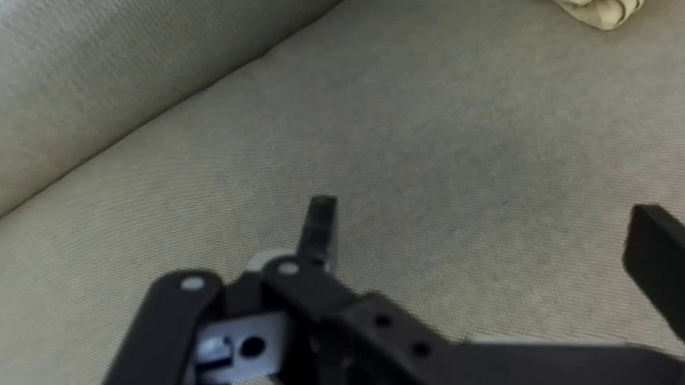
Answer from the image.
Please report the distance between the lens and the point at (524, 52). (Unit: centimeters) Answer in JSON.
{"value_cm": 31.0}
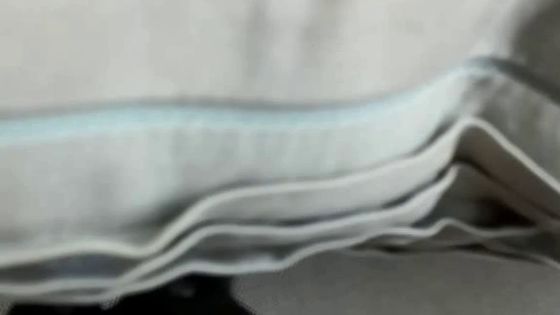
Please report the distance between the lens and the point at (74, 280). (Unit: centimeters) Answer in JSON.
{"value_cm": 10.4}
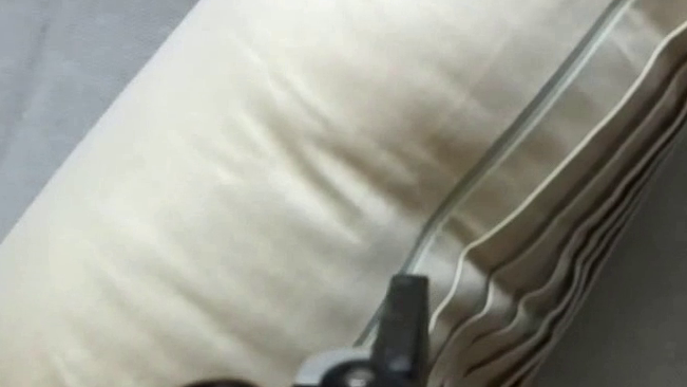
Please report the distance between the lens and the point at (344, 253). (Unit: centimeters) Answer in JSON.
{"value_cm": 19.2}
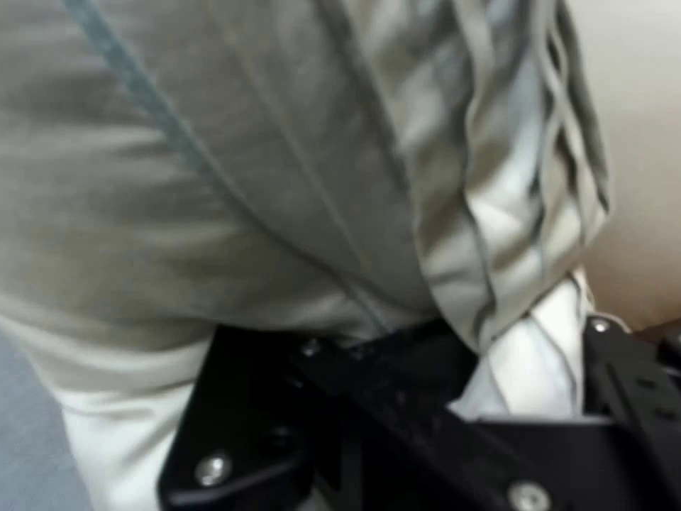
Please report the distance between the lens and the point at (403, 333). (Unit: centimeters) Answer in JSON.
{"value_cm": 12.1}
